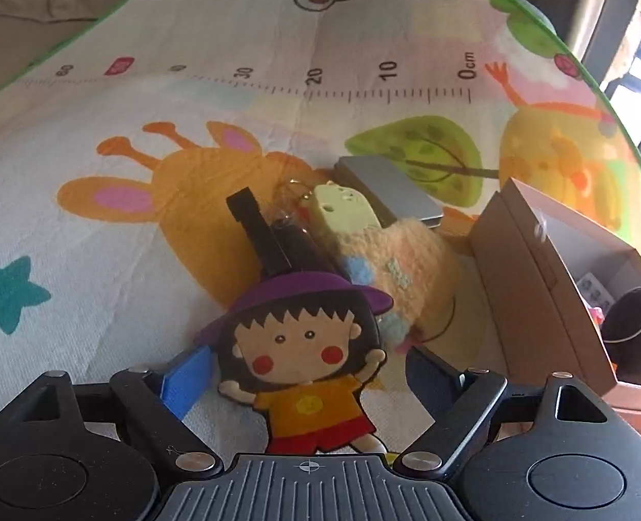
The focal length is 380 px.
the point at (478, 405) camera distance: 3.1 inches.
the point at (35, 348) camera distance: 5.0 inches.
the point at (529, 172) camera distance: 15.6 inches.
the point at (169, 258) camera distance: 7.7 inches.
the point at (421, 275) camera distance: 8.7 inches.
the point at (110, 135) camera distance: 9.9 inches.
